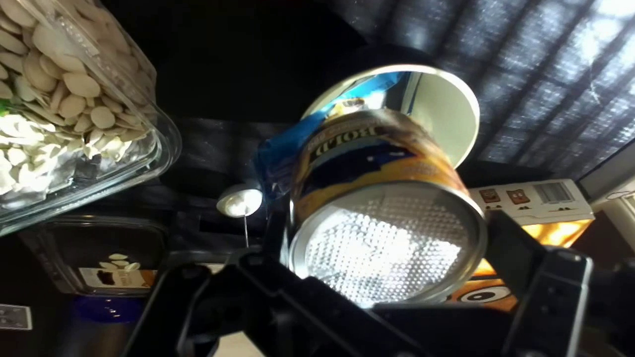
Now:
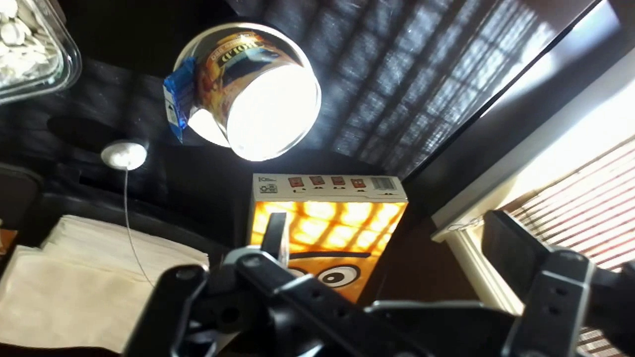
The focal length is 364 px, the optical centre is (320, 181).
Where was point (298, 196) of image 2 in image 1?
hidden
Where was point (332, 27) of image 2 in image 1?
[492, 6]
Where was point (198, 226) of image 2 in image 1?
hidden
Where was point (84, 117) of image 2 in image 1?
[193, 167]
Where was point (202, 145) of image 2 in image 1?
hidden
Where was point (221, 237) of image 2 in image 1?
hidden
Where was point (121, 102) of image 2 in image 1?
[229, 147]
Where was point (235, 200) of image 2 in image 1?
hidden
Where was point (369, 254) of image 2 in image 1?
hidden
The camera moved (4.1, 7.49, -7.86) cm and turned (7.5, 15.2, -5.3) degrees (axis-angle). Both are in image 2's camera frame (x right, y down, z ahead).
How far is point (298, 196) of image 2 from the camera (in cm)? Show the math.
Same point in image 1: hidden, so can't triangulate
Estimated depth ≈ 43.0 cm
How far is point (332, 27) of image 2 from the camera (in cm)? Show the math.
Same point in image 1: (492, 6)
Lens distortion: small
With the camera's turn undone = (492, 6) rotated by (-7.5, -15.2, 5.3) degrees = (391, 83)
Parallax in x = 391 - 332 = 59 px
Pixels from centre = 391 - 320 = 71 px
Depth = (focal length · move right - pixels from centre · move ahead) / parallax = (364 · 4.1 - 71 · (-7.86)) / 59 = (1492.4 - (-558.06)) / 59 = 2050.46 / 59 = 34.8 cm
